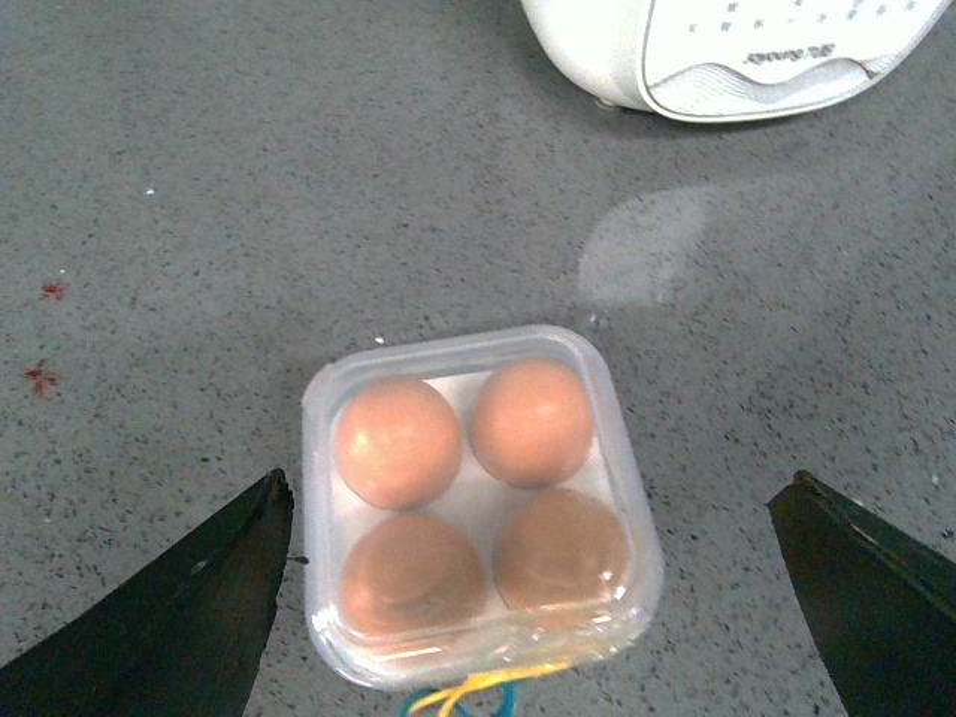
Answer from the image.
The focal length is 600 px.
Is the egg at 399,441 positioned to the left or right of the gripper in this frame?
left
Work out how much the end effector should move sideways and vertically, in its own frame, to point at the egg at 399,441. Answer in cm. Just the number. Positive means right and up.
(-3.2, -3.9)
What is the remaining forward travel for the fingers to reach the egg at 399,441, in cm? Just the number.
6.7
